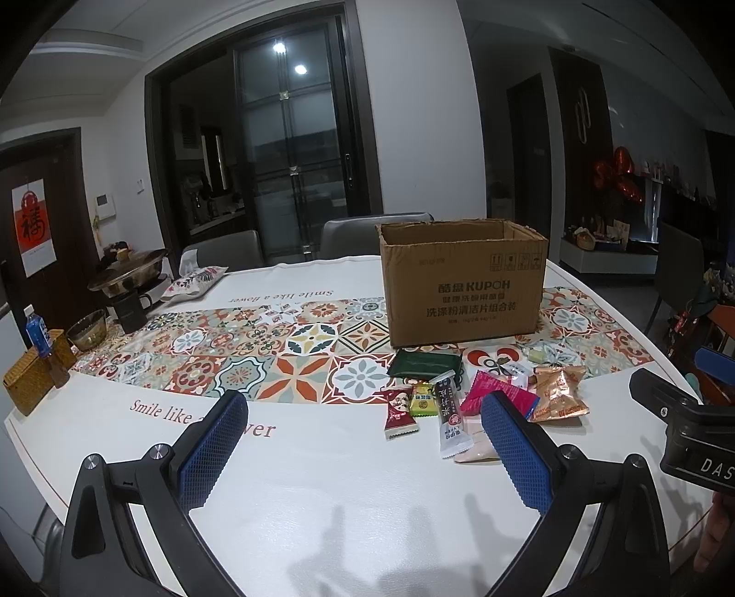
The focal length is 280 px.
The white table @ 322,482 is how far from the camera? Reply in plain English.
From the viewpoint of this photo, the white table @ 322,482 is 9.0 in away.
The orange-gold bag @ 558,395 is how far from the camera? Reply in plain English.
From the viewpoint of this photo, the orange-gold bag @ 558,395 is 9.4 in away.
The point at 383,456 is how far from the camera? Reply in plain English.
From the viewpoint of this photo, the point at 383,456 is 9.8 in away.
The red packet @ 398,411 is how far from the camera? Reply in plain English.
From the viewpoint of this photo, the red packet @ 398,411 is 10.9 in away.
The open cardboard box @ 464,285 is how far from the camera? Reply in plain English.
From the viewpoint of this photo, the open cardboard box @ 464,285 is 13.8 in away.
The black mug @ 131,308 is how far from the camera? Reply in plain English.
From the viewpoint of this photo, the black mug @ 131,308 is 22.1 in away.
